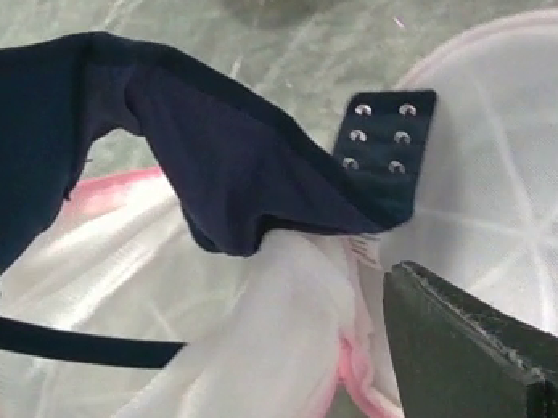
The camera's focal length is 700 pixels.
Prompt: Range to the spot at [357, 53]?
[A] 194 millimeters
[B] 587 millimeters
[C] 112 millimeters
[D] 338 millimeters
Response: D

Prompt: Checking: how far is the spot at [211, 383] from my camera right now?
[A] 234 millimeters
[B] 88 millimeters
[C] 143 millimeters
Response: A

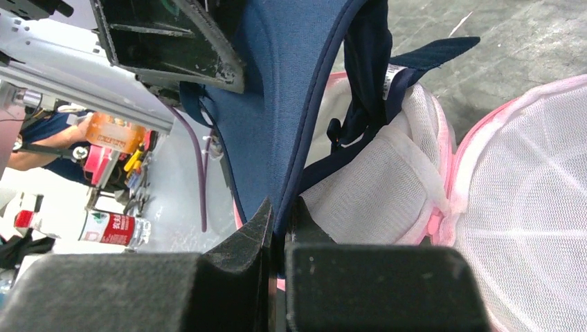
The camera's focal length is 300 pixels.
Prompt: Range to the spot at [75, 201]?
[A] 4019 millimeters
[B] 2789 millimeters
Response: B

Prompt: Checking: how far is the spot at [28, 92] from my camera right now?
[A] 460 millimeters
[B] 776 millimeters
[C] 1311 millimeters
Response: B

